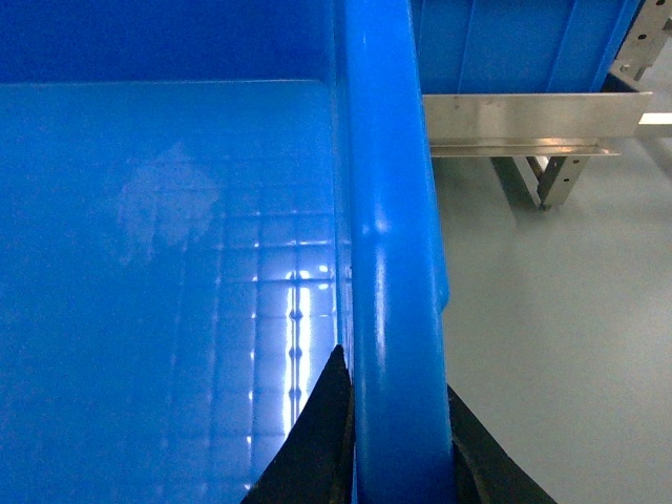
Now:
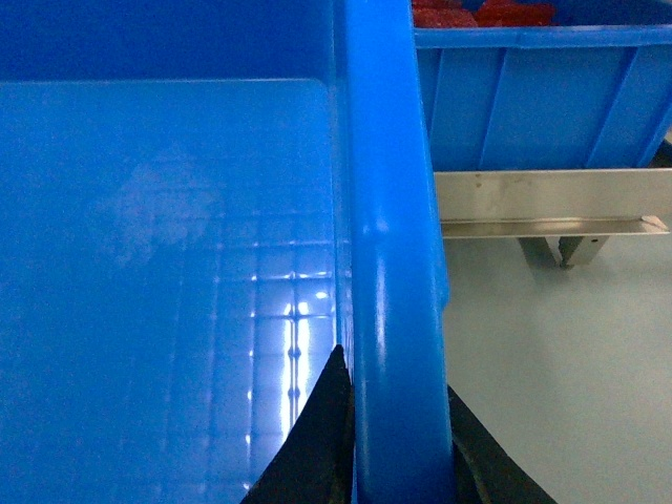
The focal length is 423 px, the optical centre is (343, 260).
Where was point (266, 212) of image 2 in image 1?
moved
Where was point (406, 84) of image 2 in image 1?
moved
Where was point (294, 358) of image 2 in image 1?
moved
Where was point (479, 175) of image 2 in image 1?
[457, 98]
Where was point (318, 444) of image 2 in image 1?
on the gripper
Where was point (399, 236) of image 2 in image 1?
moved
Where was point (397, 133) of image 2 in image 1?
moved
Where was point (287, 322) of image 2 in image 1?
moved
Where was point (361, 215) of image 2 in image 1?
moved
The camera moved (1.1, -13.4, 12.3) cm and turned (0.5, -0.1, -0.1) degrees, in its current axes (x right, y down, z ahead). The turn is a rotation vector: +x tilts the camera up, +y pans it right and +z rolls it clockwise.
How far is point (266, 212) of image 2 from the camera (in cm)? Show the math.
In image 1: it moved, so can't triangulate
Depth by eye ≈ 25.7 cm
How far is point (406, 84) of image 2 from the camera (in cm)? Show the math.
In image 1: it moved, so can't triangulate
Depth by eye ≈ 9.0 cm
